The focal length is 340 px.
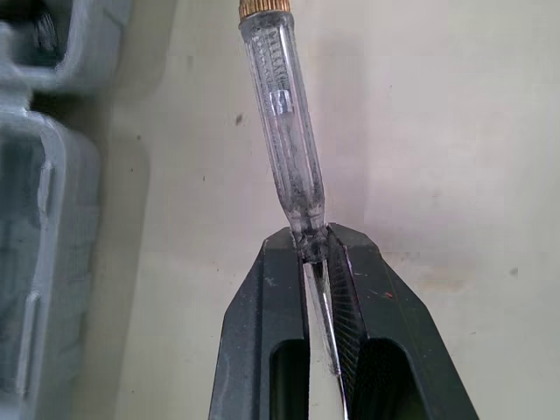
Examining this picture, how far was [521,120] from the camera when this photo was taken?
0.095m

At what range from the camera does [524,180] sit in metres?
0.096

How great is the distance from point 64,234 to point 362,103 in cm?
10.3

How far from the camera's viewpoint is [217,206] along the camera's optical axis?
0.114 metres

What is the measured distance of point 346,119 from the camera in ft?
0.339

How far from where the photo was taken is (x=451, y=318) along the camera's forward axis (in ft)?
0.333

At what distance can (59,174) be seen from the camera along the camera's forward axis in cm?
10.7

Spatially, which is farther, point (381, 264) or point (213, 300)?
point (213, 300)

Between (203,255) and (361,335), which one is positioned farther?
(203,255)

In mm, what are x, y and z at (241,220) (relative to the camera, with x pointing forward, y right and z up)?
(113, -13, -3)

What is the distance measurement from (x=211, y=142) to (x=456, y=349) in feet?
0.328

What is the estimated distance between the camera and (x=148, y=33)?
11.5 cm

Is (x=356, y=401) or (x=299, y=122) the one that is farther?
(x=299, y=122)

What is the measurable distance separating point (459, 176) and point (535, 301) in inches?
1.63

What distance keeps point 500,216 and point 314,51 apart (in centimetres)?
7.4

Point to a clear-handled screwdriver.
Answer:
(282, 115)

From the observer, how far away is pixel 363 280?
70 millimetres

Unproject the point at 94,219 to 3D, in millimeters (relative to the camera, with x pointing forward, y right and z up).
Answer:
(120, -66, -3)
